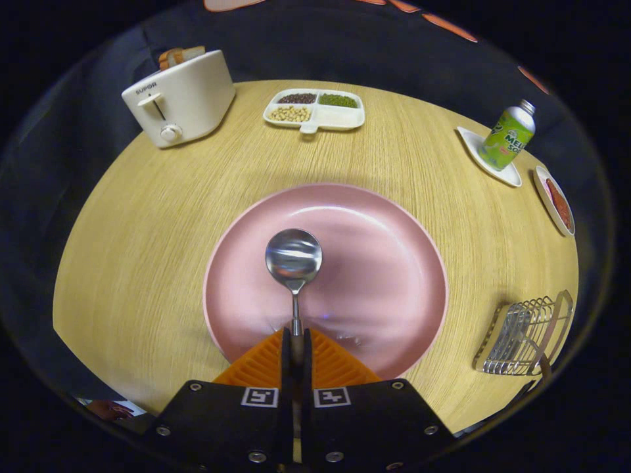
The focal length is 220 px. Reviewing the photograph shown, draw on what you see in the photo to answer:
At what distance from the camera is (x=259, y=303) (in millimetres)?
170

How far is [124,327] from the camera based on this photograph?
154 millimetres

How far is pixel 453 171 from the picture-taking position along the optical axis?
0.26m

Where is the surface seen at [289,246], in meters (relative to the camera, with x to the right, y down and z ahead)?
(-0.020, 0.009, 0.163)

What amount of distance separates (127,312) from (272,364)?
211mm

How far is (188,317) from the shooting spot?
16.8 cm

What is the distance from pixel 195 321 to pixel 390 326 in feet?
0.59

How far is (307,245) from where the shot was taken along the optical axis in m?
0.17

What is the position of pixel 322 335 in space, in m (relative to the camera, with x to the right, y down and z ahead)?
(0.006, 0.074, 0.127)

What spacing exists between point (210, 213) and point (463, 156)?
39.8cm

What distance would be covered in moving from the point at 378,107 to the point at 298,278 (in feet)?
1.30

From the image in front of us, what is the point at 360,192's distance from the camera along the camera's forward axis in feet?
0.64

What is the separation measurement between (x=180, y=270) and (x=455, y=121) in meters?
0.60

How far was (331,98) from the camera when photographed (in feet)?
1.03

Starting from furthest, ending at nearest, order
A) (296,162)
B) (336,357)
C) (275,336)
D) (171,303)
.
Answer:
(296,162) > (171,303) > (275,336) > (336,357)

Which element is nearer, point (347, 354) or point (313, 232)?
point (347, 354)

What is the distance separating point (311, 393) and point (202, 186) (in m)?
0.26

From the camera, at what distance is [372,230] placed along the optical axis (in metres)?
0.20

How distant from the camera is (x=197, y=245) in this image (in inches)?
7.86

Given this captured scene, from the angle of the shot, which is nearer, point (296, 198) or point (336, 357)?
point (336, 357)

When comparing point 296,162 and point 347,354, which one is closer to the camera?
point 347,354

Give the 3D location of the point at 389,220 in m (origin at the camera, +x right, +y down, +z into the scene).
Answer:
(0.070, -0.018, 0.195)

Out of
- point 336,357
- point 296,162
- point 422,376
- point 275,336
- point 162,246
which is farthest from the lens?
point 296,162
